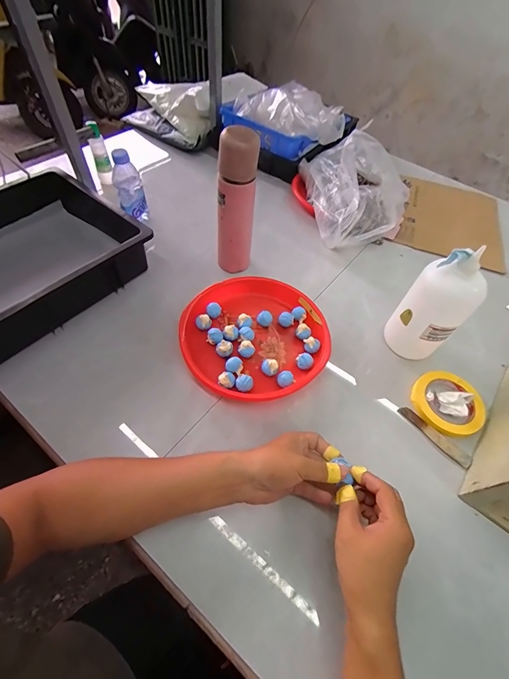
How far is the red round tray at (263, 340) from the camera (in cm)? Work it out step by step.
Opposite edges: (178, 340), (331, 340)
Physical size ≈ 26.9 cm
Size in the image = 331 - 178 = 153 px
Focal length ≈ 320 px
Depth = focal length × physical size / size in the image = 320 × 26.9 / 153 = 56.3 cm
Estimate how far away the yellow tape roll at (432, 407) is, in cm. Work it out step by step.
Opposite edges: (411, 403), (484, 404)
Physical size ≈ 12.0 cm
Size in the image = √((484 - 411)² + (404 - 403)²) = 73 px
Depth = focal length × physical size / size in the image = 320 × 12.0 / 73 = 52.6 cm
